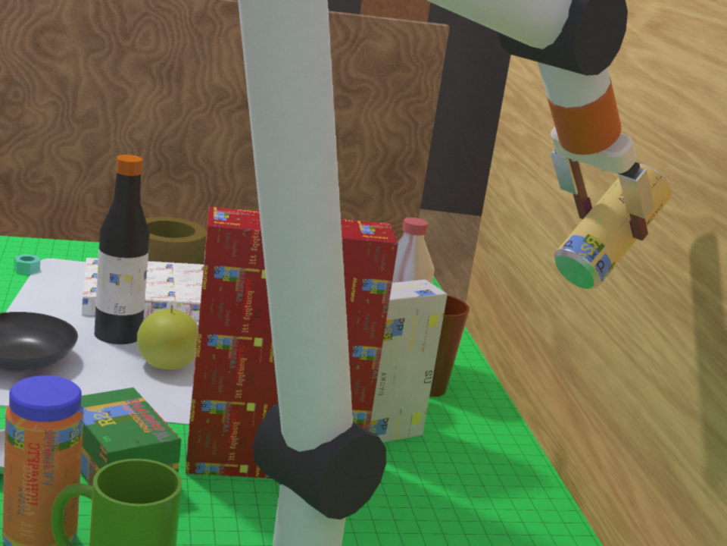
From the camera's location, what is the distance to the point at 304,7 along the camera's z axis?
2.240 ft

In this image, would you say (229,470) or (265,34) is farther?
(229,470)

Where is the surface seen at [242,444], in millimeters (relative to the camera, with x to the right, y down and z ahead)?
(-122, 173, 1123)

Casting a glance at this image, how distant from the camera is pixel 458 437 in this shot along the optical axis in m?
1.278

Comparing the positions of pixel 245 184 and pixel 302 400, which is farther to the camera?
pixel 245 184

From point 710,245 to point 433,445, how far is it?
37.7 cm

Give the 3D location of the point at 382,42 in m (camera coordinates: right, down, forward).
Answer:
(0.031, -0.372, 1.802)

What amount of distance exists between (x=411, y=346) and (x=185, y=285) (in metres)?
0.431

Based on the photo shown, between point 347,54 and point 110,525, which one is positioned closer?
point 110,525

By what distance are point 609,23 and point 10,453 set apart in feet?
2.003

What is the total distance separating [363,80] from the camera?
182.0 cm

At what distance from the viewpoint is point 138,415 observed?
1107mm

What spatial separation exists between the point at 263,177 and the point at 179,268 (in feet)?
2.791

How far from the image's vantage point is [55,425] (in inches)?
36.40

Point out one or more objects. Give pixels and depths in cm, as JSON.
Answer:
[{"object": "nut", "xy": [26, 264], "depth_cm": 154.2}]

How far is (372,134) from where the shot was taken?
1.857 metres

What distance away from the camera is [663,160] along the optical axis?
1211 mm

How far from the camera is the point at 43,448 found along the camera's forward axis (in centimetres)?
92.6
